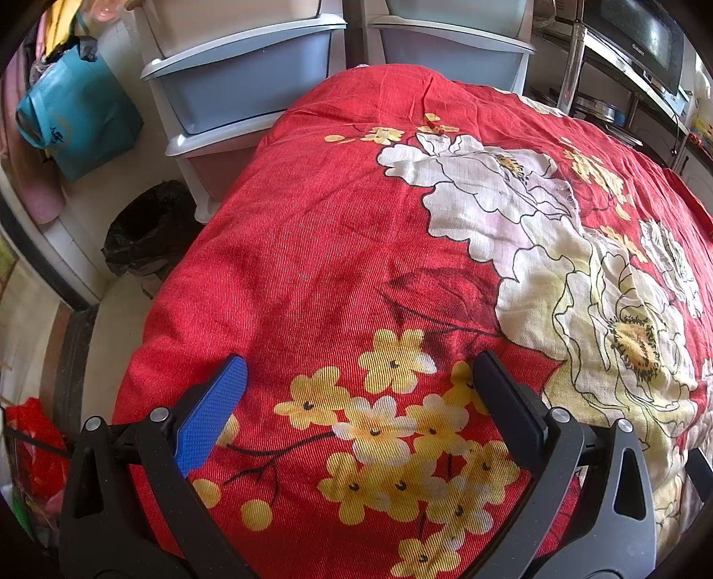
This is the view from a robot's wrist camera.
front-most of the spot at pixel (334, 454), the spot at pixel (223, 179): The spot at pixel (334, 454).
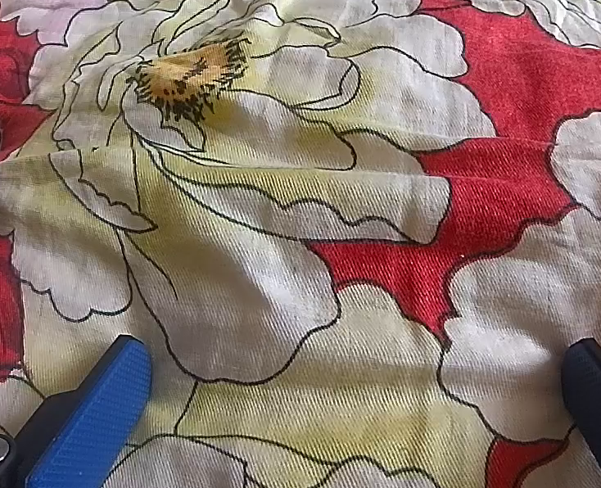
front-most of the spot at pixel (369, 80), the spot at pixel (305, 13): The spot at pixel (369, 80).
